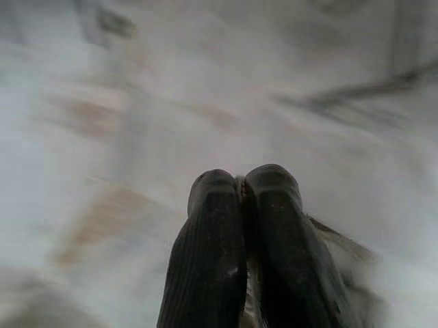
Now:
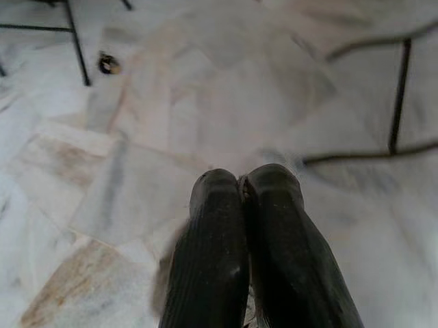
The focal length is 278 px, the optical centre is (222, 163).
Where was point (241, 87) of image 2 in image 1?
[251, 41]
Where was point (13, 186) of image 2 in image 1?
[36, 143]
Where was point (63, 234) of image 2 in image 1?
[89, 183]
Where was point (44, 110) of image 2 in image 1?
[59, 72]
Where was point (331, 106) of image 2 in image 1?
[338, 54]
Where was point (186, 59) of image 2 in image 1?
[195, 17]
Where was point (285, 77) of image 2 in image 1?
[293, 29]
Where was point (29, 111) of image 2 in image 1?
[44, 74]
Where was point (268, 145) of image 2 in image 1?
[280, 93]
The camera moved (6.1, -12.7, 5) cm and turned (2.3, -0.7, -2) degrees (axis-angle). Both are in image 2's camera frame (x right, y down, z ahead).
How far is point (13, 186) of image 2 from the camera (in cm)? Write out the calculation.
In image 1: (36, 143)
Lens distortion: small
With the camera's turn undone = (36, 143) rotated by (-2.3, 0.7, 2) degrees = (42, 148)
Parallax in y = 148 − 186 = -38 px
Pixels from centre = 148 − 163 = -15 px
Depth = (focal length × move down − pixels from centre × move ahead) / parallax = (278 × (-12.7) − (-15) × 5) / (-38) = (-3530.6 − (-75)) / (-38) = -3455.6 / (-38) = 90.9 cm
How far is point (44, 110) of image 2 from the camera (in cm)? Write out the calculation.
In image 1: (59, 72)
Lens distortion: small
With the camera's turn undone = (59, 72) rotated by (-2.3, 0.7, 2) degrees = (69, 79)
Parallax in y = 79 − 110 = -31 px
Pixels from centre = 79 − 163 = -84 px
Depth = (focal length × move down − pixels from centre × move ahead) / parallax = (278 × (-12.7) − (-84) × 5) / (-31) = (-3530.6 − (-420)) / (-31) = -3110.6 / (-31) = 100.3 cm
